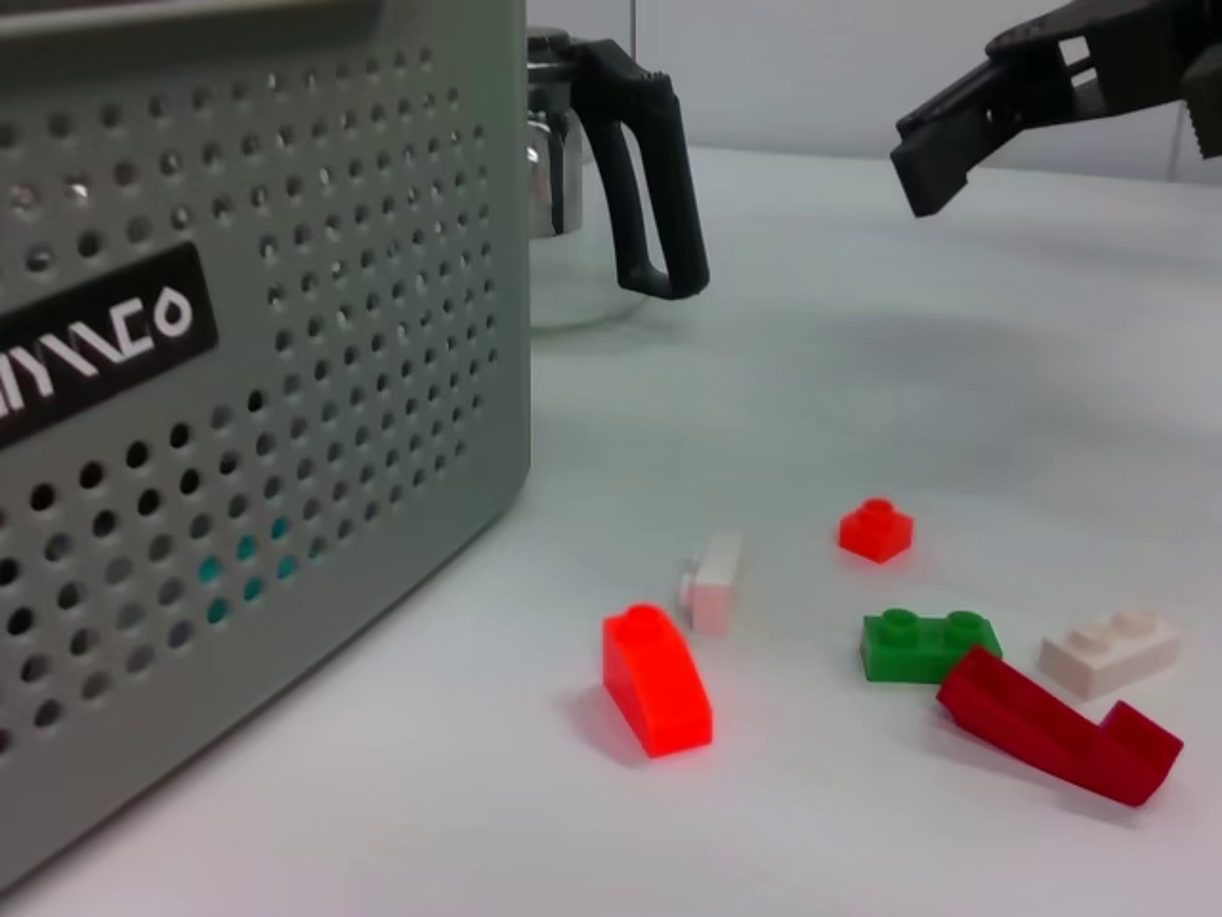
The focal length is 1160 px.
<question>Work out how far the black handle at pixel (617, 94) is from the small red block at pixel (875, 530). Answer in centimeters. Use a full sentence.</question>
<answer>Going straight from the black handle at pixel (617, 94) to the small red block at pixel (875, 530) covers 22.5 cm.</answer>
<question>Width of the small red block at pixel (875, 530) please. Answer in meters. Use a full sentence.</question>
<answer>The breadth of the small red block at pixel (875, 530) is about 0.019 m.</answer>
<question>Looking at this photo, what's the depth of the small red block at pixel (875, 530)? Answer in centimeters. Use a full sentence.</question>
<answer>The small red block at pixel (875, 530) appears at a camera distance of 34.3 cm.</answer>
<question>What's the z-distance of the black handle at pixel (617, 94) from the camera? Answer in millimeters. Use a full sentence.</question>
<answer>The z-distance from the camera to the black handle at pixel (617, 94) is 472 mm.</answer>
